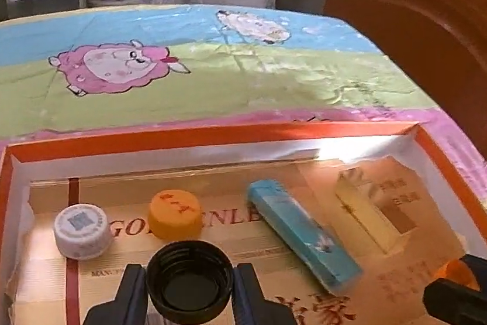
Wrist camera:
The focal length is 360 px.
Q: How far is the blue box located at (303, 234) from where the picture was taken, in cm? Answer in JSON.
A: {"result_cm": 18.2}
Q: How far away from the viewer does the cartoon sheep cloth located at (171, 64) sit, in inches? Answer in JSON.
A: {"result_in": 13.0}
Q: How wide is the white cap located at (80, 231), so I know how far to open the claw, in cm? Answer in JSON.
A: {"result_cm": 2.9}
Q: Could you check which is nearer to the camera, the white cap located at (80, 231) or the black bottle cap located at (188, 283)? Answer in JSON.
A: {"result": "black bottle cap"}
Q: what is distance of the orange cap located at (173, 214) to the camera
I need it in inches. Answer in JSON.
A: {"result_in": 7.4}
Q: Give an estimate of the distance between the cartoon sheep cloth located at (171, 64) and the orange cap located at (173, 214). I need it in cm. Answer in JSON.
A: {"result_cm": 19.3}
